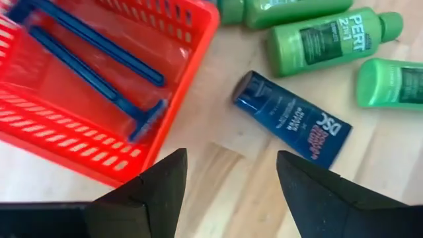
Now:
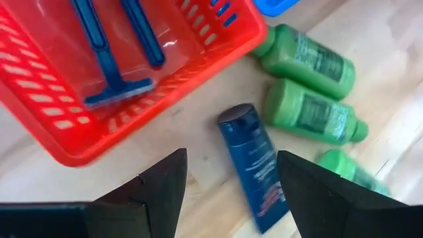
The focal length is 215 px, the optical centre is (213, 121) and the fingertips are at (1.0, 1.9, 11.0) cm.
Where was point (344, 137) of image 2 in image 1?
[370, 44]
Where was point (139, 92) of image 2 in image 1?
[158, 112]
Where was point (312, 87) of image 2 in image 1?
[309, 15]
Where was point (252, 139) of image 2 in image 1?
[267, 101]
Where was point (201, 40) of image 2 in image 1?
[183, 42]
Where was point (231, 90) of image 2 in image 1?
[233, 64]
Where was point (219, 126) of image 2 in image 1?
[237, 102]
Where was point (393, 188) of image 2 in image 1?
out of view
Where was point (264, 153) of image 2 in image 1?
[285, 106]
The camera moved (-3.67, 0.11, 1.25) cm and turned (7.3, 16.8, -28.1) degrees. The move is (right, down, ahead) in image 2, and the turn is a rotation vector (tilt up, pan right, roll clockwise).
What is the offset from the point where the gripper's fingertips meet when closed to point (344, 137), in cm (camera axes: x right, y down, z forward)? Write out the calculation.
Match in image 1: (370, 44)
Lens distortion: small
With the camera's turn undone = (370, 44) rotated by (-7.3, -16.8, 28.1) degrees = (297, 137)
Shift in x = 297 - 344 = -47 px
Pixels from centre = 297 - 213 = 84 px
Depth = (focal length × move right - pixels from centre × move ahead) / shift = (215 × (-3.67) - 84 × 1.25) / (-47) = (-789.05 - 105) / (-47) = -894.05 / (-47) = 19.0 cm
Right of the camera = (x - centre x) × depth / focal length = (344 - 213) × 19.0 / 215 = 11.6 cm
Down from the camera = (y - centre y) × depth / focal length = (137 - 121) × 19.0 / 215 = 1.4 cm
From the fingertips = (right, down, depth) - fingertips = (11.6, 1.4, 19.0) - (1.0, 1.9, 11.0) = (10.6, -0.5, 8.0) cm
Between the fingers? no
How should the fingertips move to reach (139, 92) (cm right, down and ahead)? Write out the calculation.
Match in image 1: (158, 112)
Lens distortion: small
With the camera's turn undone = (158, 112) rotated by (-7.3, -16.8, 28.1) degrees = (92, 95)
Shift in x = 92 - 139 = -47 px
Pixels from centre = 92 - 213 = -121 px
Depth = (focal length × move right - pixels from centre × move ahead) / shift = (215 × (-3.67) - (-121) × 1.25) / (-47) = (-789.05 - (-151.25)) / (-47) = -637.8 / (-47) = 13.6 cm
Right of the camera = (x - centre x) × depth / focal length = (139 - 213) × 13.6 / 215 = -4.7 cm
Down from the camera = (y - centre y) × depth / focal length = (92 - 121) × 13.6 / 215 = -1.8 cm
From the fingertips = (right, down, depth) - fingertips = (-4.7, -1.8, 13.6) - (1.0, 1.9, 11.0) = (-5.7, -3.7, 2.6) cm
Between the fingers? no
